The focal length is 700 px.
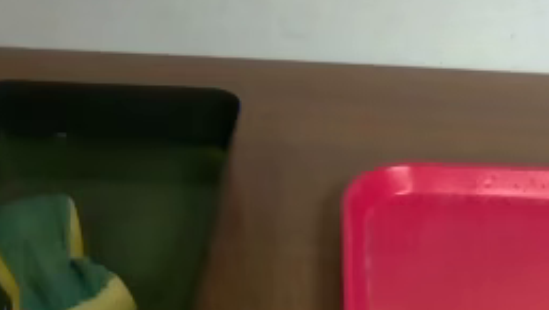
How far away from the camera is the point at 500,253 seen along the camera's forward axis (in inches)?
15.35

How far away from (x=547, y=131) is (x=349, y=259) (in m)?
0.240

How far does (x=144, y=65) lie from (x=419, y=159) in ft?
0.879

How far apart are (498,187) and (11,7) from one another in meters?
0.455

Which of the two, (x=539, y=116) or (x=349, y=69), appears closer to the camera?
(x=539, y=116)

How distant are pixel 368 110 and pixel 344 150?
0.069 m

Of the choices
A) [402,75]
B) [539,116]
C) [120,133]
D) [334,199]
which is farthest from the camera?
[402,75]

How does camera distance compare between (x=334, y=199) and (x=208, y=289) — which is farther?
(x=334, y=199)

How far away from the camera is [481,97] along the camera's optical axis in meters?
0.566

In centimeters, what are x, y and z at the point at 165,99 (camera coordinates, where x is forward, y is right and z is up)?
(47.6, -7.3, 3.8)

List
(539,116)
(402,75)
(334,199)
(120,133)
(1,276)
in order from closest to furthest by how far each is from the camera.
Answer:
(1,276) → (334,199) → (120,133) → (539,116) → (402,75)

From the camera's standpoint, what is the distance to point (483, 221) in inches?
16.38

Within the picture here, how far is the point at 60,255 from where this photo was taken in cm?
34.7

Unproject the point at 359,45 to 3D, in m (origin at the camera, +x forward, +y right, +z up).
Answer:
(0.617, 0.077, 0.097)

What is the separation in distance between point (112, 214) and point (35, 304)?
4.24 inches

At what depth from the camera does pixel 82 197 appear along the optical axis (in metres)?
0.433

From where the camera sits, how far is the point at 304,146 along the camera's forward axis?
494mm

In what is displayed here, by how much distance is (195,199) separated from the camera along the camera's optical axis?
1.424ft

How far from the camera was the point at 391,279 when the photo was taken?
37.1 centimetres

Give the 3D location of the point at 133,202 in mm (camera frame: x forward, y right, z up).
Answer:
(431, -86, -29)

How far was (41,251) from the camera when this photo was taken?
347mm

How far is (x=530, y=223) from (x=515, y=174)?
0.126 ft

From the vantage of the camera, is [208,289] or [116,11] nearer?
[208,289]
